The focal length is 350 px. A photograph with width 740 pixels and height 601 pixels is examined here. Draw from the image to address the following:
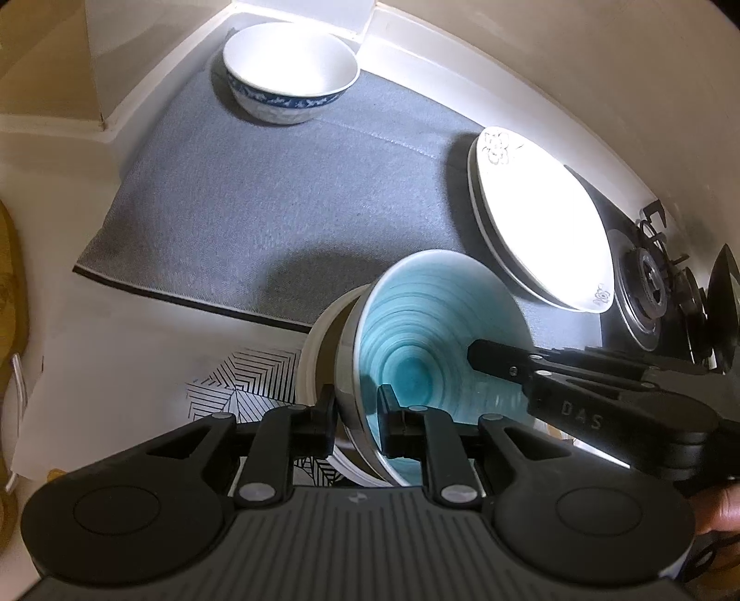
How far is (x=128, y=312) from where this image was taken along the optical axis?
183mm

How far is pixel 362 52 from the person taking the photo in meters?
0.356

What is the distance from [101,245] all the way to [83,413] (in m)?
0.110

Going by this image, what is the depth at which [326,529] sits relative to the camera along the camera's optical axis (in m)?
0.051

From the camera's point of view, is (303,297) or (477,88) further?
(477,88)

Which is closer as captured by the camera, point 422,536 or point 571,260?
point 422,536

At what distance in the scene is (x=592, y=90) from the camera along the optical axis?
1.256ft

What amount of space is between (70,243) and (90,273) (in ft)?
0.110

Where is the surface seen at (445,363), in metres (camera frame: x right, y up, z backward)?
(0.047, -0.028, -0.188)

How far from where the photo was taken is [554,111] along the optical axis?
438mm

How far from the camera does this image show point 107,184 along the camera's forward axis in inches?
7.55

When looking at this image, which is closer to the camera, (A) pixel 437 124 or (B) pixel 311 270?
(B) pixel 311 270

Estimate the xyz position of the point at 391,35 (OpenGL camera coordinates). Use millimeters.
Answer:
(42, 392, -375)

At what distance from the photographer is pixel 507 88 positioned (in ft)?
1.389

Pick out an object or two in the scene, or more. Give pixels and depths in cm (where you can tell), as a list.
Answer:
- gas burner [648, 287]: 38.7 cm
- grey mat [255, 208]: 23.7 cm
- turquoise bowl [430, 333]: 18.3 cm
- blue band [291, 101]

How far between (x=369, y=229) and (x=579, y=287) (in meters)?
0.239

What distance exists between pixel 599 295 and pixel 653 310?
20.1 centimetres

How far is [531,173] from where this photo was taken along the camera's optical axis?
0.357 metres
